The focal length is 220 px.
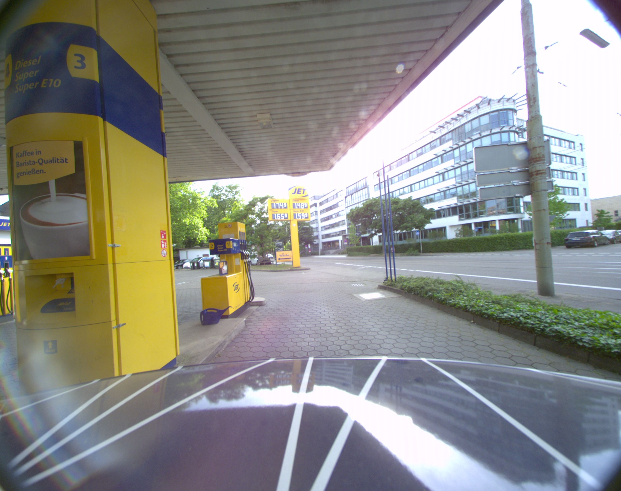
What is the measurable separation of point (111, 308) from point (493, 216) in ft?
134

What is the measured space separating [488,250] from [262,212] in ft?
90.9

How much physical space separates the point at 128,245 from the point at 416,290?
6490mm

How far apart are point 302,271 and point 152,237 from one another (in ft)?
54.9

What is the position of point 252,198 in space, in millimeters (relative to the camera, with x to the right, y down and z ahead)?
(-7319, -6127, 27160)

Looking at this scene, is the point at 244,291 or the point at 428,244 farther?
the point at 428,244

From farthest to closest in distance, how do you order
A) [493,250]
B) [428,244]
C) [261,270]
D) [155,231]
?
[428,244] > [493,250] > [261,270] > [155,231]

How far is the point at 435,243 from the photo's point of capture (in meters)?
30.5

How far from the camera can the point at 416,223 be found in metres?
28.8

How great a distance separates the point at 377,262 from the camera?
22.8 meters

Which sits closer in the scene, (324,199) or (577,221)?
(577,221)

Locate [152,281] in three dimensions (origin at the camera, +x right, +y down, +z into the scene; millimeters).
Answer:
(-1813, 381, 2485)

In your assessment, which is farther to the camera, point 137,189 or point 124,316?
point 137,189

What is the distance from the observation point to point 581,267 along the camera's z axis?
441 inches

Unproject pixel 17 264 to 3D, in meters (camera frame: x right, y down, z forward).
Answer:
(-2.35, 0.13, 1.74)

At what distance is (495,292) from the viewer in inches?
294

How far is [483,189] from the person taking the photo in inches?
245

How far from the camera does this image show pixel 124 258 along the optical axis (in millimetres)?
2130

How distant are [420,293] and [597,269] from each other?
11316 millimetres

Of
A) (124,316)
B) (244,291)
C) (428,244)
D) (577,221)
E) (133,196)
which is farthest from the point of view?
(577,221)

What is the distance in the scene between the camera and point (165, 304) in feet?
8.39

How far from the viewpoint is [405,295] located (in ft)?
22.0

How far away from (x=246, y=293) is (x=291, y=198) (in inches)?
629
